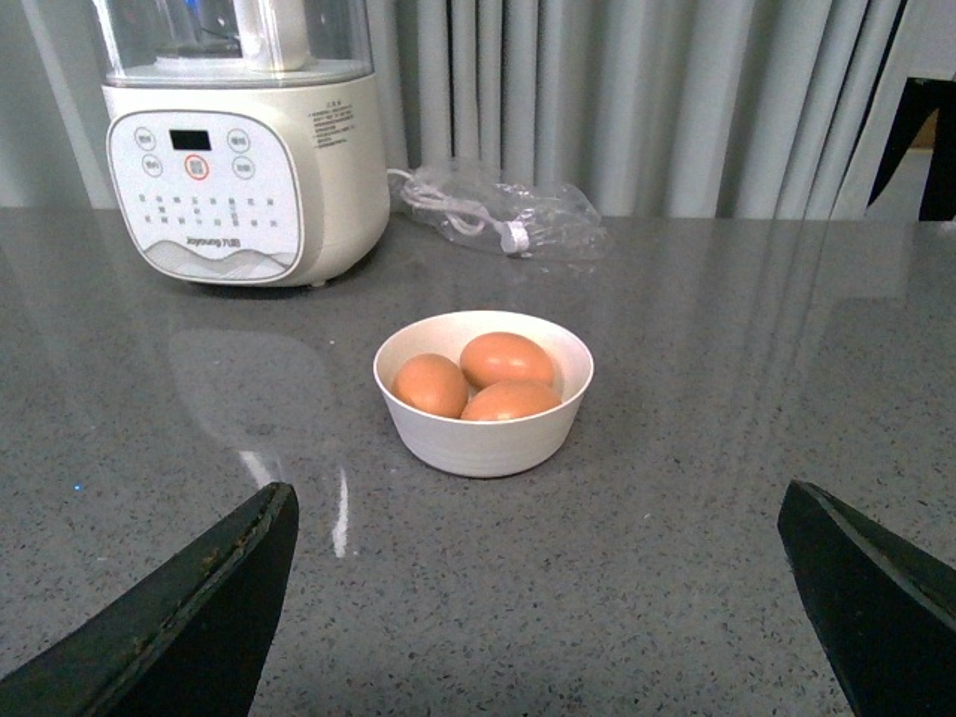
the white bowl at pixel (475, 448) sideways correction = left: 1.0 centimetres
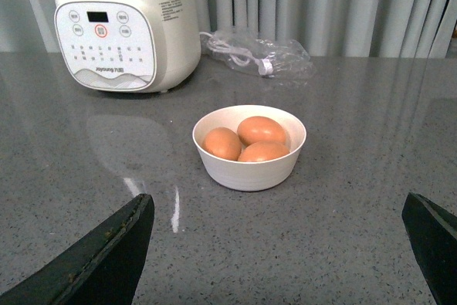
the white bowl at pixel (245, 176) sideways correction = left: 1.0 centimetres
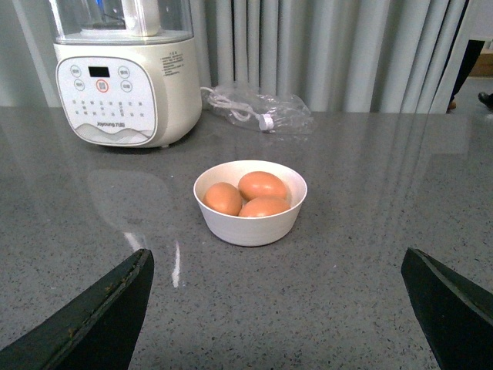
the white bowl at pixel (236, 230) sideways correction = left: 1.8 centimetres
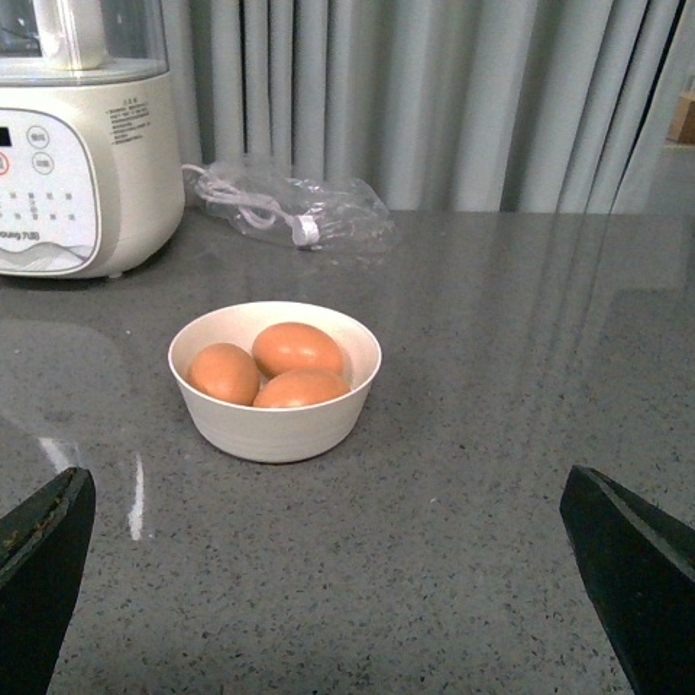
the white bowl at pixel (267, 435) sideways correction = left: 1.0 centimetres
